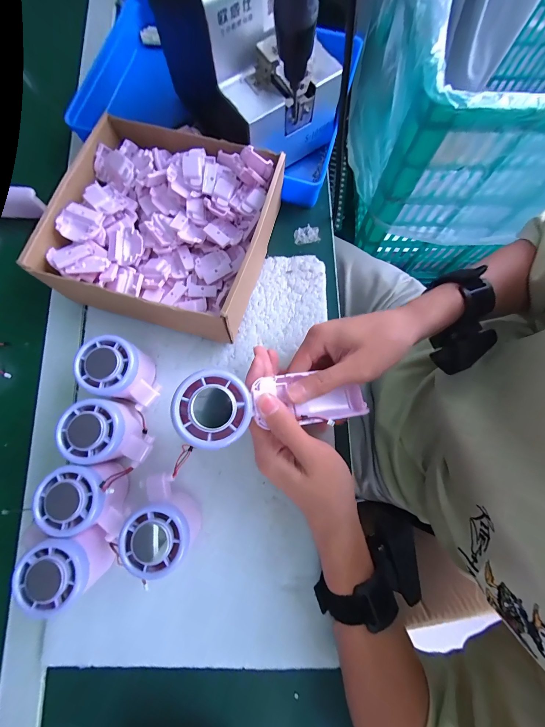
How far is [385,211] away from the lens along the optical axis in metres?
0.49

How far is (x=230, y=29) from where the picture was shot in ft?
0.85

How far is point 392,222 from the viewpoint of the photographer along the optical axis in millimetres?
507

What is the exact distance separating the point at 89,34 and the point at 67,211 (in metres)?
0.40

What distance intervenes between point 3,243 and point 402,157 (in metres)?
0.57

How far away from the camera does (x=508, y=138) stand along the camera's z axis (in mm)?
350

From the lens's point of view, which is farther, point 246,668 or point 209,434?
point 246,668

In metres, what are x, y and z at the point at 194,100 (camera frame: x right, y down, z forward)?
(-0.107, -0.360, 0.393)

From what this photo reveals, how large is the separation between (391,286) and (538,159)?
231 mm

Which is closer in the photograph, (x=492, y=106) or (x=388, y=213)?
(x=492, y=106)

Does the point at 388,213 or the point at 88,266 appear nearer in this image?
the point at 88,266

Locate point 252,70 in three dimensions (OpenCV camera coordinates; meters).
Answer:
(-0.020, -0.296, 0.290)

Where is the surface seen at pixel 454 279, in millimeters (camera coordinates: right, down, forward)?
(169, -78, 267)

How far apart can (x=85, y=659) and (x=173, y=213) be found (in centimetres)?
43.5

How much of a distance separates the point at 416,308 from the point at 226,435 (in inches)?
7.69

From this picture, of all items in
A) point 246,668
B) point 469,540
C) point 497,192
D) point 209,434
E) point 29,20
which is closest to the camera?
point 209,434

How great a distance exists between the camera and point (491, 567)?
200 millimetres

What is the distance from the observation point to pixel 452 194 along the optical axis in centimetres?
44.4

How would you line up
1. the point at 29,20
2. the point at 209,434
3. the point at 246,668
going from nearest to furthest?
1. the point at 209,434
2. the point at 246,668
3. the point at 29,20

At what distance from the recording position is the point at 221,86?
288mm

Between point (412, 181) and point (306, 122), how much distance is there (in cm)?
19.5

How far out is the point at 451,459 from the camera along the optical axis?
0.870 ft

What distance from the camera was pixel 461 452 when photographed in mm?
249
